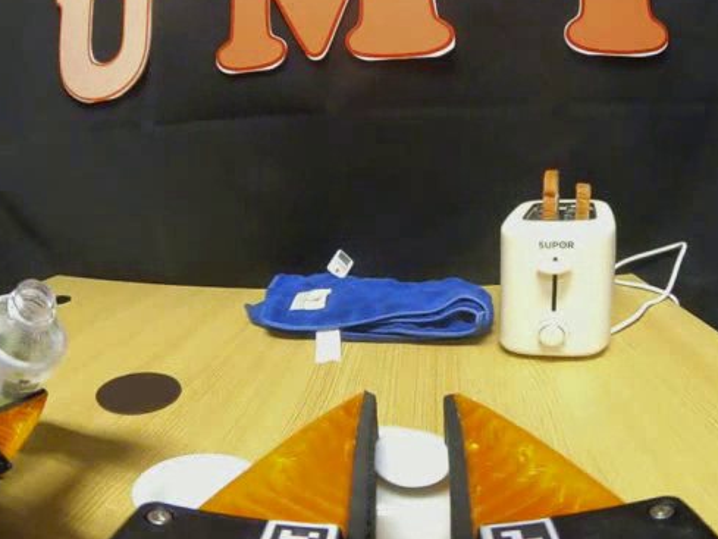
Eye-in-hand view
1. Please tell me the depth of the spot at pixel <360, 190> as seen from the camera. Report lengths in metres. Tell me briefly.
0.645 m, roughly.
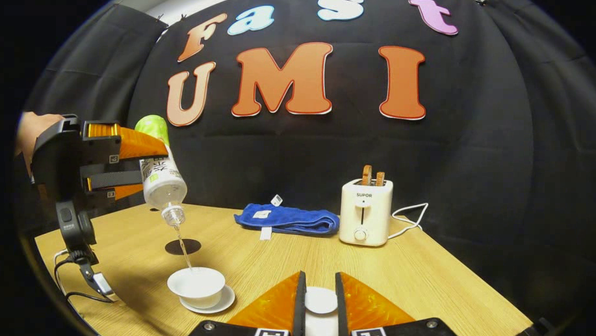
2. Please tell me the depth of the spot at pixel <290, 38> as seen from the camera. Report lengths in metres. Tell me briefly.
0.622 m, roughly.
